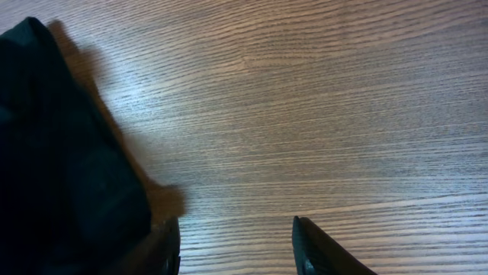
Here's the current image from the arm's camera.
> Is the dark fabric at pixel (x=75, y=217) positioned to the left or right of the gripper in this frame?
Left.
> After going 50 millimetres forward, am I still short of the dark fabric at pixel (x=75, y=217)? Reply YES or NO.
YES.
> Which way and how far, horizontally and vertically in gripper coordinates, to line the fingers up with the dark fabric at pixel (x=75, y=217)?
Left by 156 millimetres, down by 92 millimetres.
